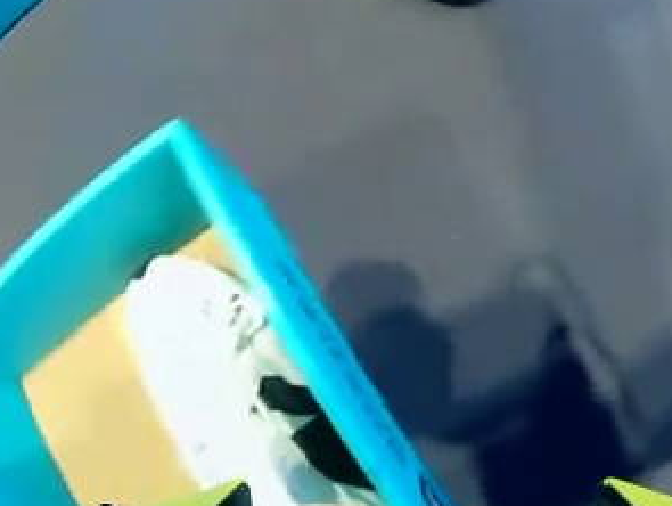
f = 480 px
The camera sees the surface at 51,393 at a depth of thirty-seven centimetres.
Seen from the camera, the boxed shoe @ 251,431 lies at a depth of twenty-five centimetres.
Taking depth into account, the boxed shoe @ 251,431 and the surface at 659,429 are thirty-one centimetres apart.
The estimated depth of the surface at 402,436 from the camera is thirty-one centimetres.
From where the picture was taken, the surface at 388,472 is about twenty centimetres away.
